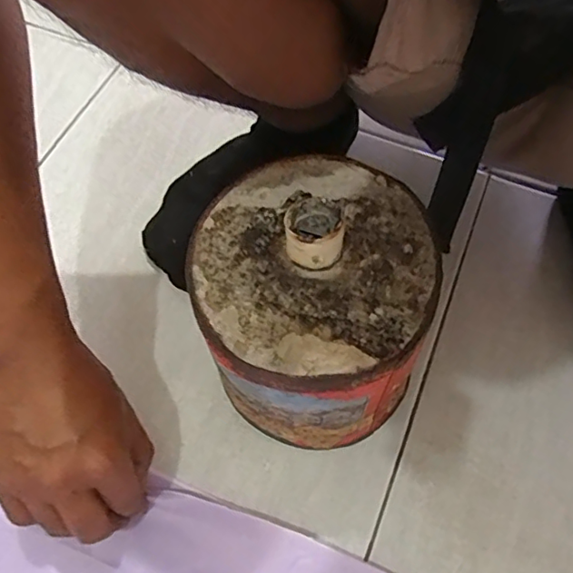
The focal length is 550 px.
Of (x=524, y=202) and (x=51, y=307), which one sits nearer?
(x=51, y=307)

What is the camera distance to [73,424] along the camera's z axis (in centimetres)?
31.1

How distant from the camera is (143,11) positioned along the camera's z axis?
20.5cm

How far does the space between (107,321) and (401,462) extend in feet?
0.854

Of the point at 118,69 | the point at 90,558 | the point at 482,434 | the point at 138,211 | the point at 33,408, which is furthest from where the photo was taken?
the point at 118,69

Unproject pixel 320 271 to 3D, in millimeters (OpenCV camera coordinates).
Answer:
(19, -8, 302)

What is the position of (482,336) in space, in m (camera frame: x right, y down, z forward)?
(0.163, 0.042, 0.450)

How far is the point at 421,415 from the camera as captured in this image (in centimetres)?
41.9

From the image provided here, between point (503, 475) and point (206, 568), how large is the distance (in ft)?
0.727

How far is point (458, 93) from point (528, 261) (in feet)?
0.694

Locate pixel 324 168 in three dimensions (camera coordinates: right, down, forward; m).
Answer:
(0.024, -0.074, 0.350)

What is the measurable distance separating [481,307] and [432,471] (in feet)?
0.492

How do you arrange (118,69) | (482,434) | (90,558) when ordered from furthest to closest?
1. (118,69)
2. (482,434)
3. (90,558)

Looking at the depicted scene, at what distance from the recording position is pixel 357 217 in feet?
1.058

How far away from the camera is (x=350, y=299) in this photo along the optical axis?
0.298 m

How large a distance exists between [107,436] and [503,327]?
12.66 inches

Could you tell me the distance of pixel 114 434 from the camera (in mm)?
324

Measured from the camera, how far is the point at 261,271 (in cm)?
30.7

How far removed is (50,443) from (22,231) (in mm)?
118

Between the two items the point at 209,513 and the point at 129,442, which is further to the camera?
the point at 209,513

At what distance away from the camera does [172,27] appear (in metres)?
0.216

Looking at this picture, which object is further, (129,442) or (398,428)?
(398,428)

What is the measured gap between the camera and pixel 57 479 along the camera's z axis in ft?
1.009
